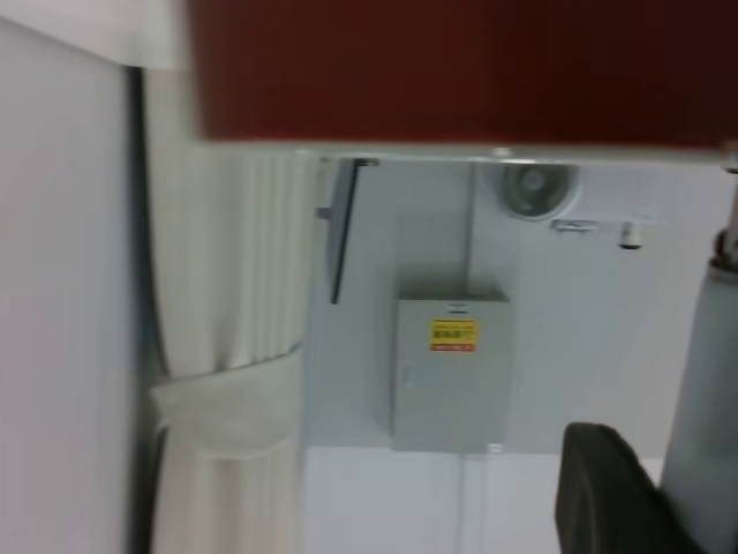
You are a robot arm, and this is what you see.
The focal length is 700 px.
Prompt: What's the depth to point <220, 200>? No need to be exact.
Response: about 29 inches

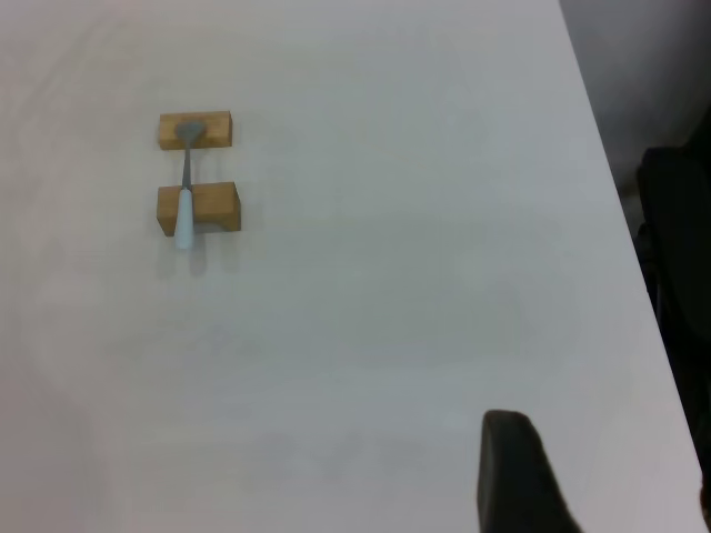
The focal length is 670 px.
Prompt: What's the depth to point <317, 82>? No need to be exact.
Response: about 26 inches

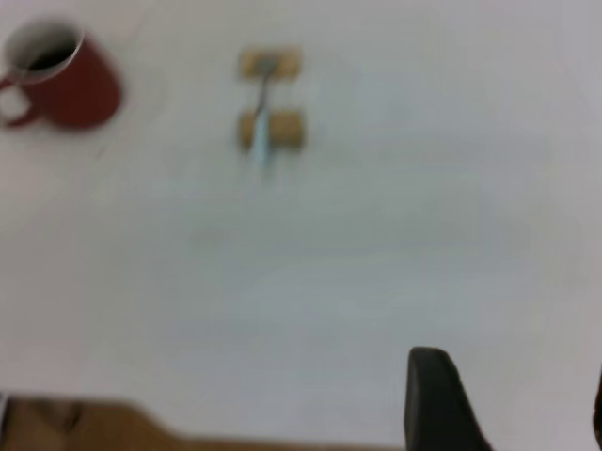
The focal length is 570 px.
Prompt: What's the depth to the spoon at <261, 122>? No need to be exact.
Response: about 21 inches

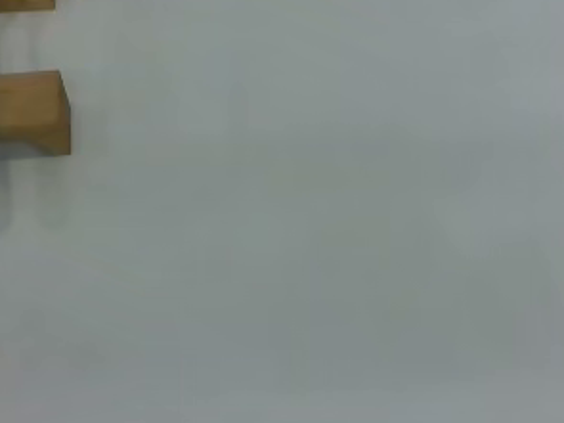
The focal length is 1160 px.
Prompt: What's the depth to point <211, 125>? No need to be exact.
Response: about 23 inches

